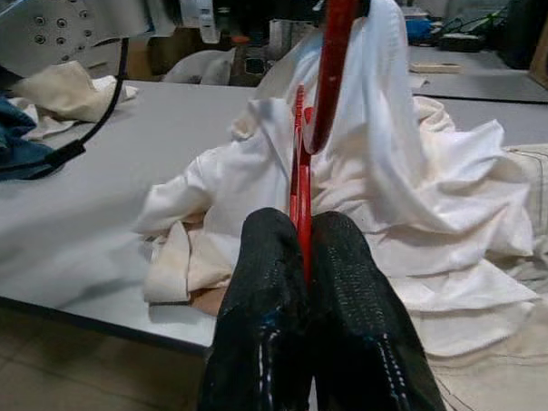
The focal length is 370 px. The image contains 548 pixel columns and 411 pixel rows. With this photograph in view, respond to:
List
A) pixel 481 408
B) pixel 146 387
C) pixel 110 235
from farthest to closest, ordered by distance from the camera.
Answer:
1. pixel 146 387
2. pixel 110 235
3. pixel 481 408

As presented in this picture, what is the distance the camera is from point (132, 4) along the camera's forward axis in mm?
253

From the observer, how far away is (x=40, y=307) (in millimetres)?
286

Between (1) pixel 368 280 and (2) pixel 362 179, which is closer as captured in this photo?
(1) pixel 368 280

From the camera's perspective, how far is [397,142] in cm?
26.2

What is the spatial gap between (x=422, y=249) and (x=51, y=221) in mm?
363

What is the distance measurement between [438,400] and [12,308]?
0.336 metres

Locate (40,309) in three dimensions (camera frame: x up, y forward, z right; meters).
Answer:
(-0.082, 0.284, -0.184)

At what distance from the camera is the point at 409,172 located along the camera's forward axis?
27.4 centimetres

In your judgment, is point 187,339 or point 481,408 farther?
point 187,339

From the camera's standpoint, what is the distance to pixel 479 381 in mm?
209

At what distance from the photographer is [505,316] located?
21.7cm

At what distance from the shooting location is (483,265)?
0.241 m

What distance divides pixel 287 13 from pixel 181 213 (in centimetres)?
18.0

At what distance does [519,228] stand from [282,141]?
19.2 centimetres

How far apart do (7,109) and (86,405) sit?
0.689 m

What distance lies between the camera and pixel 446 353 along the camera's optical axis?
214 mm

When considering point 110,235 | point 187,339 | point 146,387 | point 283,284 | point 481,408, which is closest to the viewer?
point 283,284

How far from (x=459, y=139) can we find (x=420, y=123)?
0.081 m

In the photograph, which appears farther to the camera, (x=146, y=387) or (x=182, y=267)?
(x=146, y=387)

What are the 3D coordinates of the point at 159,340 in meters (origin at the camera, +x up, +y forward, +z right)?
(-0.095, 0.255, -0.081)

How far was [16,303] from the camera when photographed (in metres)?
0.292

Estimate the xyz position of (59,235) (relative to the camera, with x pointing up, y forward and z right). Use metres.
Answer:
(-0.030, 0.361, -0.215)
